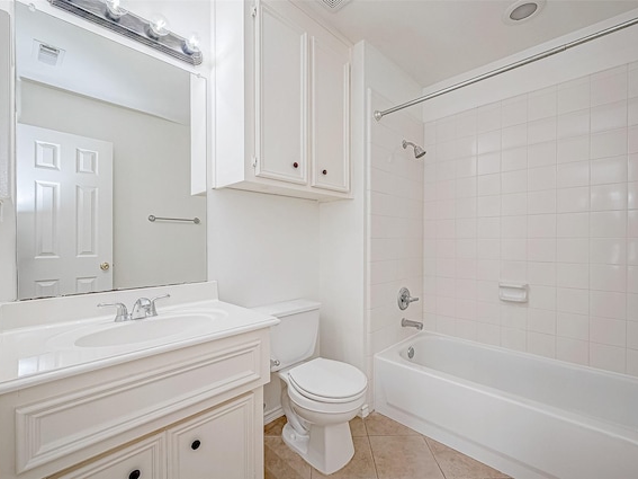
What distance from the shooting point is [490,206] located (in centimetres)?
218

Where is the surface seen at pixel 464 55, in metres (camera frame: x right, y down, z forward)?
(1.01, -1.27, 2.10)

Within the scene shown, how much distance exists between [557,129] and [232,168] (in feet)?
6.57

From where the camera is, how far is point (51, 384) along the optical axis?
79 cm

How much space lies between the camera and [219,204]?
1706mm

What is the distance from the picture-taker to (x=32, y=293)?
1190 mm

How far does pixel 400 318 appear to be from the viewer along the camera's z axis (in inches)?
88.6

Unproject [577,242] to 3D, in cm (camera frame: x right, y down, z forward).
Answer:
(158, 2, 183)

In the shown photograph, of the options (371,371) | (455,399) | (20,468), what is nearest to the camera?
(20,468)

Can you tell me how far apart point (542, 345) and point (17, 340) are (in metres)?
2.64

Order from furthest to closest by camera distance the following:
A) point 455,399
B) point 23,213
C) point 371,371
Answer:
point 371,371
point 455,399
point 23,213

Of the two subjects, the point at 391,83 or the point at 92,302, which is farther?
the point at 391,83

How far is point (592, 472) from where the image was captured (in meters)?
1.23

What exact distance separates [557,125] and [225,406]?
241cm

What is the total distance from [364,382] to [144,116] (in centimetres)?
169

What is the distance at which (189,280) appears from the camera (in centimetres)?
158

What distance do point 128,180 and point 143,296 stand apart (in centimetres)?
53

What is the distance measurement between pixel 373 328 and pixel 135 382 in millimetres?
1406

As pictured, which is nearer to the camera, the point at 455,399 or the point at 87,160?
the point at 87,160

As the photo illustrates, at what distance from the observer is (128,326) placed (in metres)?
1.23

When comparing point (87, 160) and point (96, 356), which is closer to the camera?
point (96, 356)

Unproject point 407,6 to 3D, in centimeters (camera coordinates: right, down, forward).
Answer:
(49, -128, 168)

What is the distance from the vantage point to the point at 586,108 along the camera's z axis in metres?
1.81
